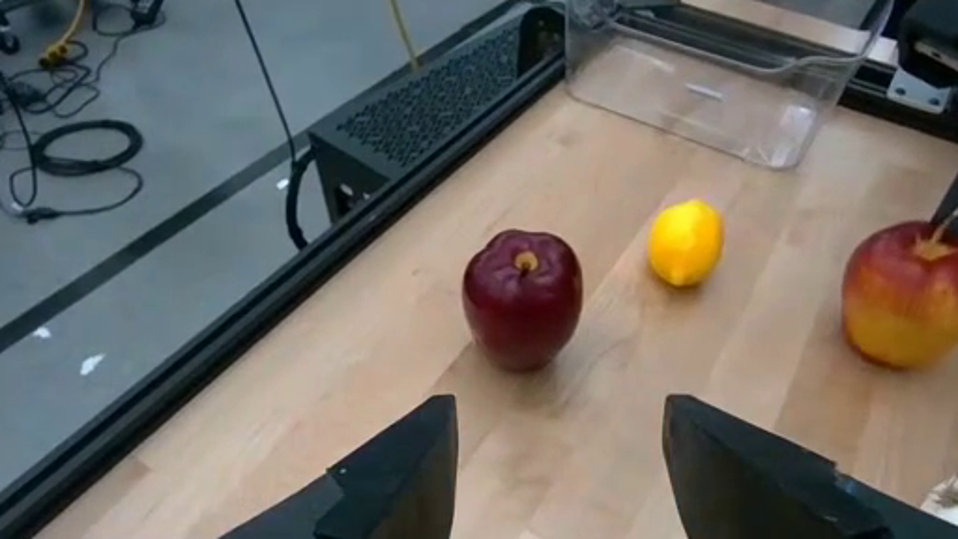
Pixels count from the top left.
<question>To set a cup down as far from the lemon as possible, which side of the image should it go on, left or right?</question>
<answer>left</answer>
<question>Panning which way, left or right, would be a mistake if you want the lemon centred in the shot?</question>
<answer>left</answer>
